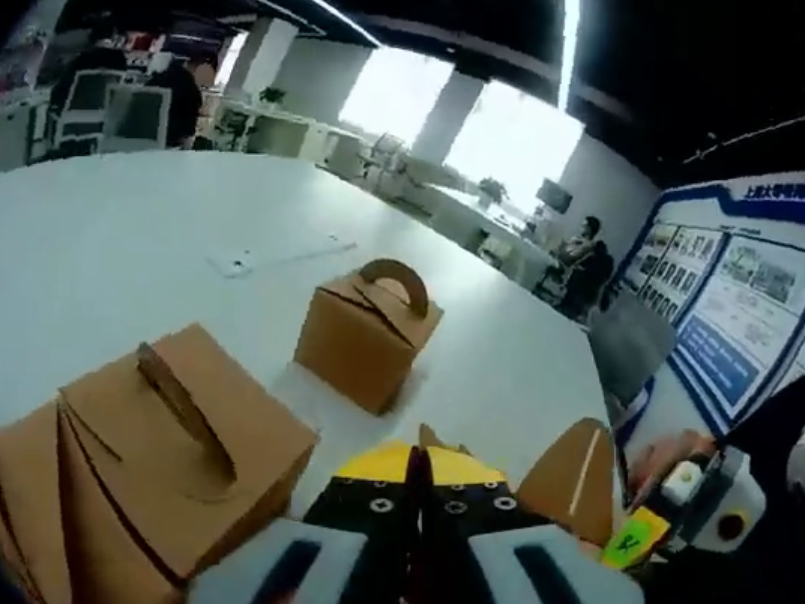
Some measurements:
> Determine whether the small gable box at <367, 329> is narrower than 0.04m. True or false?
false
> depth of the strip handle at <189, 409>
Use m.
0.087m
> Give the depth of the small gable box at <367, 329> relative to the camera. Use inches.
9.6in
